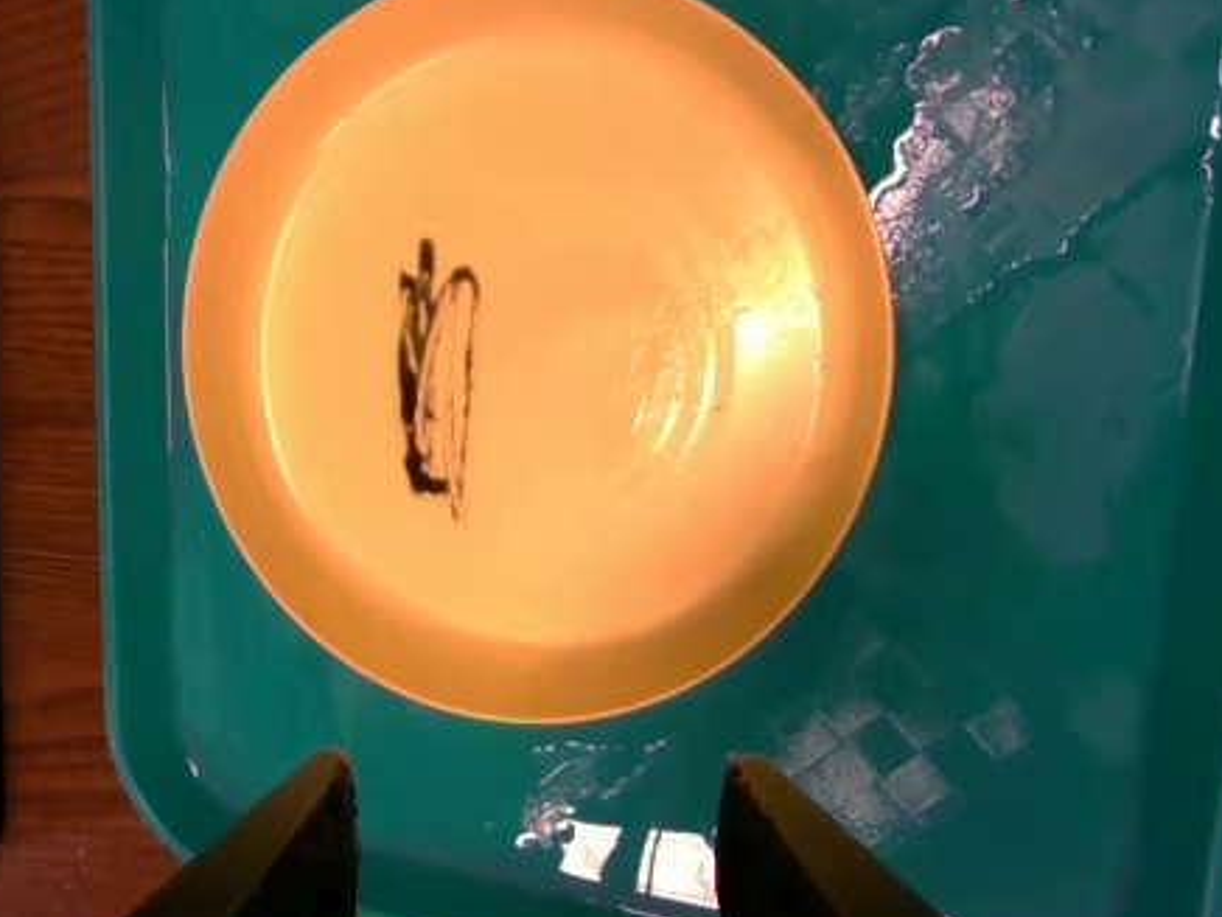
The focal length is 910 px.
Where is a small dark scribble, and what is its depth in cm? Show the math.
Pixel: (438, 304)
Endpoints: (399, 378), (472, 378)
Apparent size = 472 − 399 = 73 px
Physical size ≈ 2.1 cm
Depth = focal length × physical size ÷ apparent size = 910 × 2.1 ÷ 73 = 26.2 cm
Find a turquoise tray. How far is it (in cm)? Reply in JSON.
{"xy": [999, 694], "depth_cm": 21.5}
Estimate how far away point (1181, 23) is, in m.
0.189
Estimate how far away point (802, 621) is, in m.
0.229
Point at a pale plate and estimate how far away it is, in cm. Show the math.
Pixel: (536, 281)
Endpoints: (183, 346), (889, 346)
Apparent size = 889 − 183 = 706 px
Physical size ≈ 18.6 cm
Depth = focal length × physical size ÷ apparent size = 910 × 18.6 ÷ 706 = 24.0 cm
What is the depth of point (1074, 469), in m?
0.205
